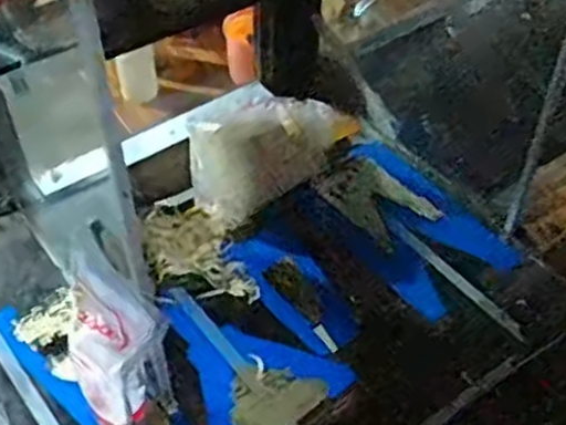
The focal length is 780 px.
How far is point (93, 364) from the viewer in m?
0.574

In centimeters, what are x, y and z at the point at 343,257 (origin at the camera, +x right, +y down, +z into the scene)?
(5.8, 4.3, 75.6)

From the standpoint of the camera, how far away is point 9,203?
2.579ft

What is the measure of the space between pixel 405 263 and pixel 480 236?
9.5cm

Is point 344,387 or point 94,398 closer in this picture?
point 94,398

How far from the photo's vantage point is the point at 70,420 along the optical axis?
630 millimetres

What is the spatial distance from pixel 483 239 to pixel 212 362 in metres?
0.306

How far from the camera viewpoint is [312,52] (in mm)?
889

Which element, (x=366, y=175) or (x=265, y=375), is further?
(x=366, y=175)

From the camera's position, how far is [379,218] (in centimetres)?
78.4

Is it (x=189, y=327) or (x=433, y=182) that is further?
(x=433, y=182)

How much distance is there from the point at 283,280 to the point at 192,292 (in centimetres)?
8.8

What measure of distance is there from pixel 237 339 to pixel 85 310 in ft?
0.546

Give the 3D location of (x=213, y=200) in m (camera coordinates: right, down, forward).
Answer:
(-0.067, -0.011, 0.761)

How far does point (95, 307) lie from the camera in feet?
1.826

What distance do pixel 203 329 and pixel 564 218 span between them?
0.395 m

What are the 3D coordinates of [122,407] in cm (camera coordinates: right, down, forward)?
(-11.7, 14.2, 57.3)

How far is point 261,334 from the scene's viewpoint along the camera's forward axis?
695mm

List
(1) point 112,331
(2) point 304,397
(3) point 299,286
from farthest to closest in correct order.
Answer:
(3) point 299,286 → (2) point 304,397 → (1) point 112,331

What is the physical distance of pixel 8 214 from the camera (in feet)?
2.571

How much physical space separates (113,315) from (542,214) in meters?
0.464

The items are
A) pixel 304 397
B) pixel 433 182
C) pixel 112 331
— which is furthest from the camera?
pixel 433 182

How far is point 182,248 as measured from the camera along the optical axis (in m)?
0.707
